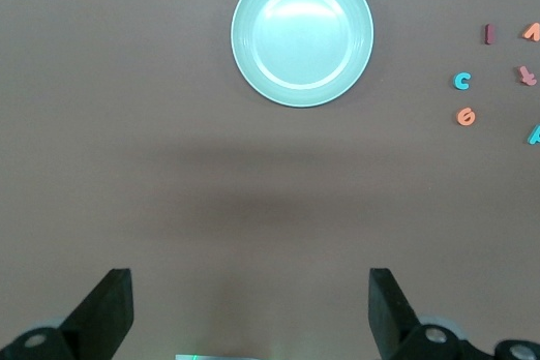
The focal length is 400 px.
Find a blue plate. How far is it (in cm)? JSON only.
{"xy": [302, 22], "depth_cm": 56.7}
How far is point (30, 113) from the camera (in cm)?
60.2
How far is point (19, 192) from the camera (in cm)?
62.6
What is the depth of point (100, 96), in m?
0.596
